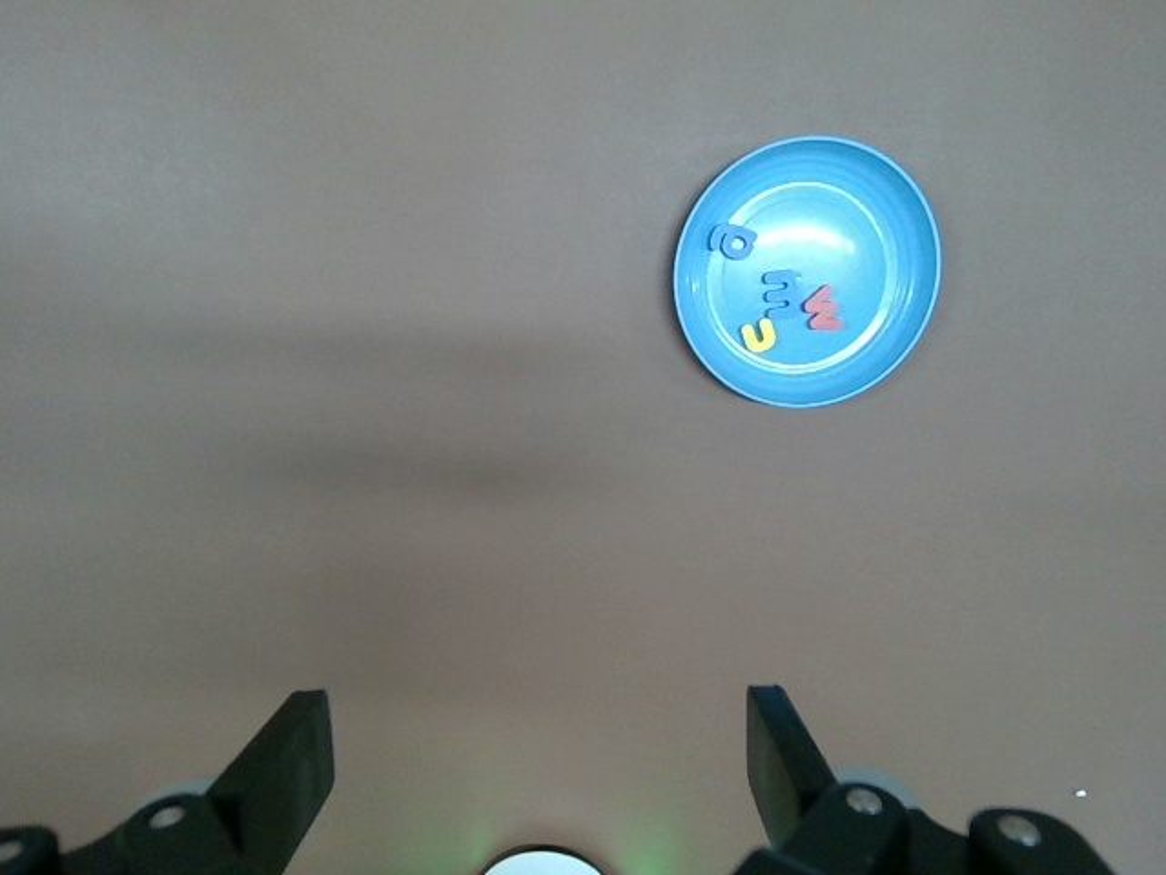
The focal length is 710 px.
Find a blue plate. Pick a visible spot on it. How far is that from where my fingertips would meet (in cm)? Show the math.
Where the fingertips would meet: pixel (540, 697), depth ≈ 16.4 cm
Blue plate: pixel (808, 254), depth ≈ 53.3 cm
Forward = object depth − fingertip depth = 53.3 − 16.4 = 36.9 cm
Right of the fingertips ≈ 17.8 cm
Down from the fingertips ≈ -20.1 cm
Distance = √(forward² + right² + down²) = √(36.9² + 17.8² + (-20.1)²) = 45.6 cm
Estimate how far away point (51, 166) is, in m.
0.543
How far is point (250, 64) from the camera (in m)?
0.521
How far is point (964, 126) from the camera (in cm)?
51.3
